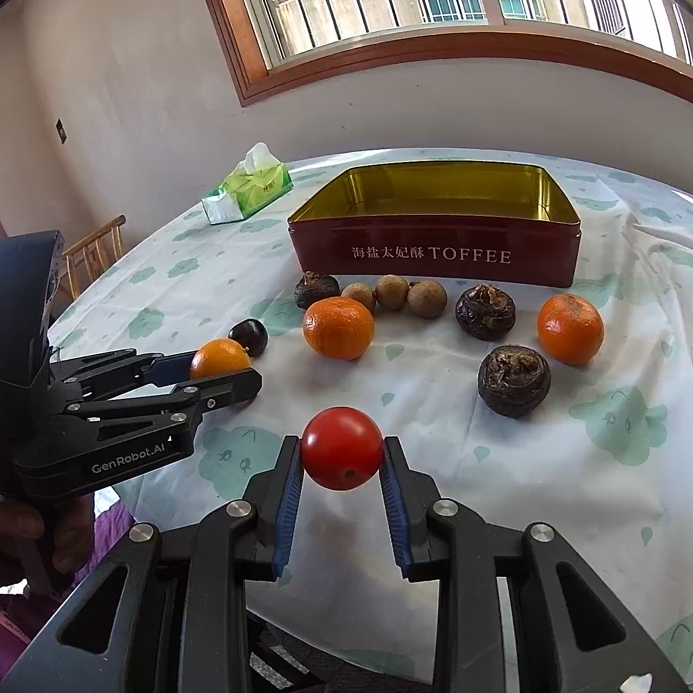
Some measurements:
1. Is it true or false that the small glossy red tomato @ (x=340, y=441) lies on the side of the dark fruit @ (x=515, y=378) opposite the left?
false
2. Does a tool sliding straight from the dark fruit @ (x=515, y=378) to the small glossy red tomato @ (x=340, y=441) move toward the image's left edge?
yes
